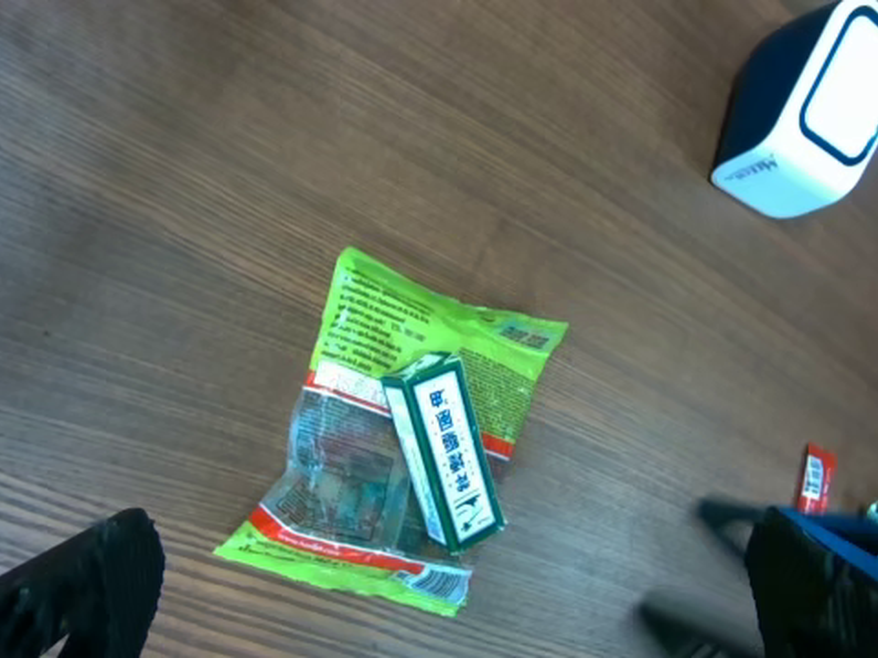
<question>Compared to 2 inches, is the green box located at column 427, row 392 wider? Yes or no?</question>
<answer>No</answer>
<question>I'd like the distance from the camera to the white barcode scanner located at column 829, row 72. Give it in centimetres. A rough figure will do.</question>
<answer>About 37 centimetres</answer>
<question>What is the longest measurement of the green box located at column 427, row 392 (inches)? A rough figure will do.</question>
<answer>About 4 inches</answer>
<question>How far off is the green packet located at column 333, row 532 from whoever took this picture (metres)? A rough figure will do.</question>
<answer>About 0.28 metres</answer>
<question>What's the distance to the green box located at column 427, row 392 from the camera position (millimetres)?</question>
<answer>About 284 millimetres</answer>
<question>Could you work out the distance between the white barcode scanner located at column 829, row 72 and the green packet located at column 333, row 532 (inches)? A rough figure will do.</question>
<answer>About 16 inches</answer>
